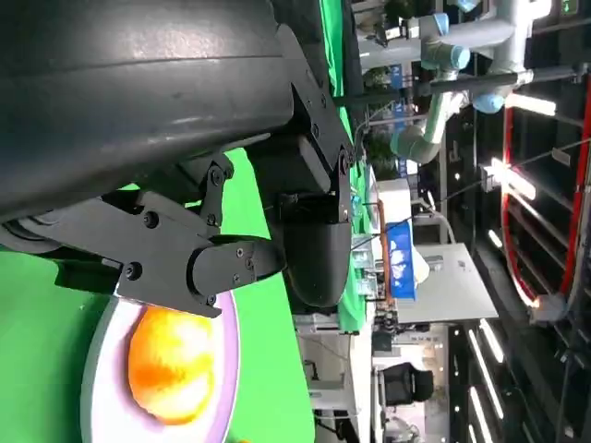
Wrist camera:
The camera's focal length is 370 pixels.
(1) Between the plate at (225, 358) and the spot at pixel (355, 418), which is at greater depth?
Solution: spot at pixel (355, 418)
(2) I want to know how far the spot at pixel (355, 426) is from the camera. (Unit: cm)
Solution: 120.3
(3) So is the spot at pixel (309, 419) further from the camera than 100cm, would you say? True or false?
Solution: false
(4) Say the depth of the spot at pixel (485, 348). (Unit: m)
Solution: 5.342
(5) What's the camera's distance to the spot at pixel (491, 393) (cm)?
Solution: 514.4
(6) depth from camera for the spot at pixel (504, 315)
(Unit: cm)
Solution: 531.9
